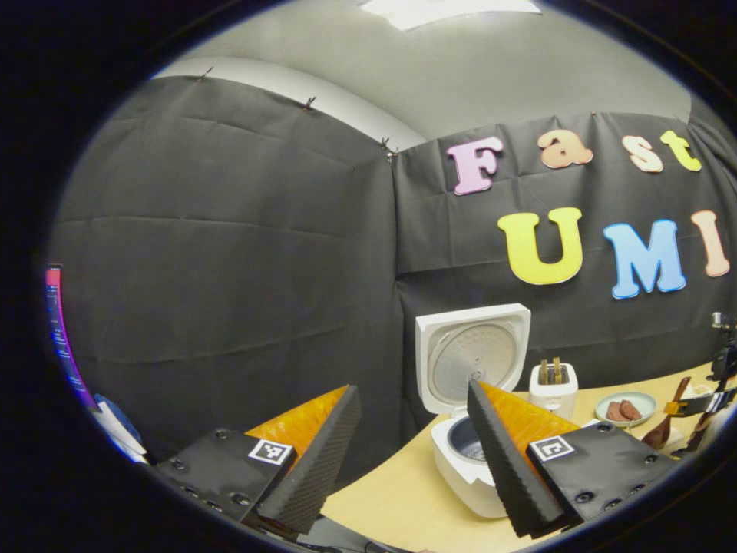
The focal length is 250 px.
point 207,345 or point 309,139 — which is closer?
point 207,345

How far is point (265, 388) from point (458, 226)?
1059mm

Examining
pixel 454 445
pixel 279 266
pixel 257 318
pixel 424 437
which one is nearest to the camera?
pixel 454 445

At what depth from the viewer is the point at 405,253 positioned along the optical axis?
47.91 inches

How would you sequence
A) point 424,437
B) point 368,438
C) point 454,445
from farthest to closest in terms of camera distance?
point 368,438
point 424,437
point 454,445

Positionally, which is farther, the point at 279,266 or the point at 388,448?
the point at 388,448

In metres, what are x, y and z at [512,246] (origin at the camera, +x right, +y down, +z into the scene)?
(0.562, -0.140, 0.839)

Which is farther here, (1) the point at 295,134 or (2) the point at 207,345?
(1) the point at 295,134

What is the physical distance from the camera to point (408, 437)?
1.053m

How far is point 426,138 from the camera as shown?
2958mm

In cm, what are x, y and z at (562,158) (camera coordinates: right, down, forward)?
(79.8, -59.3, 68.5)

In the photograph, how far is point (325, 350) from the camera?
866 millimetres

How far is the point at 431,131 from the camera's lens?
2.765 metres

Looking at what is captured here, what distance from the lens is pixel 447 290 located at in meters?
1.032

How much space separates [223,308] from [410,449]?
675 millimetres

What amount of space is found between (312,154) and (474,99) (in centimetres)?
231.1

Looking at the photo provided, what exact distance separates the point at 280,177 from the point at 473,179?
2.810 ft

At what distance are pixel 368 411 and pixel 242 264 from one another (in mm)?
845

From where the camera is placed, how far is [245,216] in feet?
2.276

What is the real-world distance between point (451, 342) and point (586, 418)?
57.8 centimetres

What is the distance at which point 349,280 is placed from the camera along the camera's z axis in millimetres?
1016

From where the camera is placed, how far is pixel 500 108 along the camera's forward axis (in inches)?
72.75

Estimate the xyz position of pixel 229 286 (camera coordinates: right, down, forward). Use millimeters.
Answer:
(-413, 30, 639)
